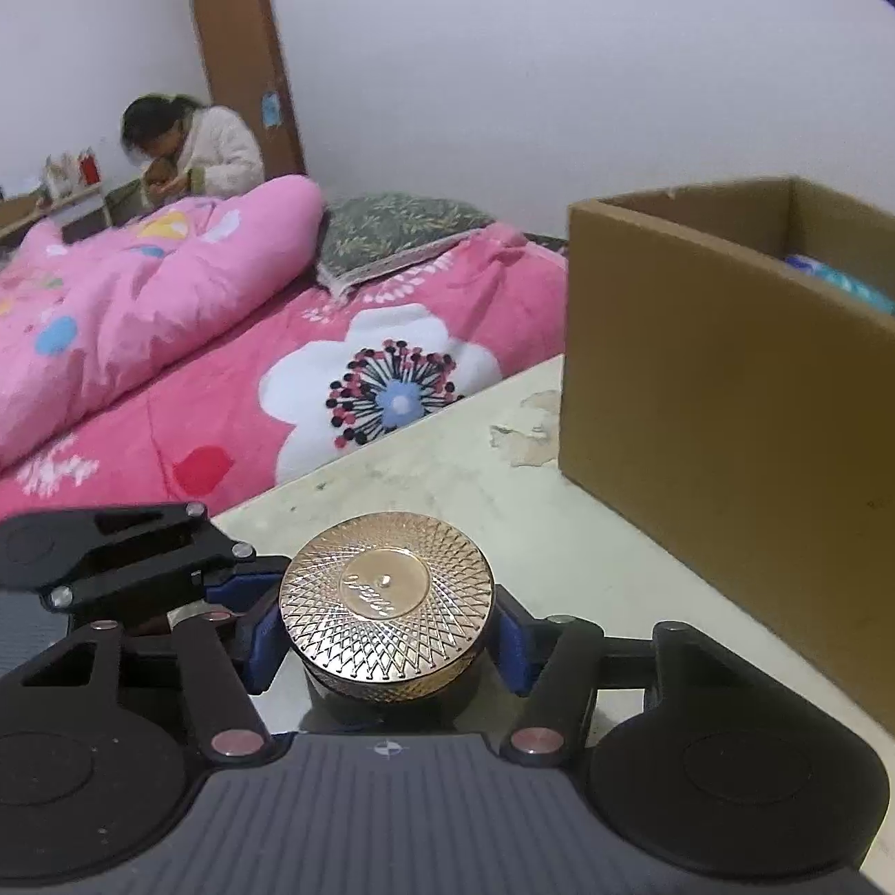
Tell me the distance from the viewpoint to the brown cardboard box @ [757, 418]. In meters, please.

0.115

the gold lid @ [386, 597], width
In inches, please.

1.8

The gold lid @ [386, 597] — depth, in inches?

4.3

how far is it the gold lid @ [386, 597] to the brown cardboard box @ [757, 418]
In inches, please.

4.3

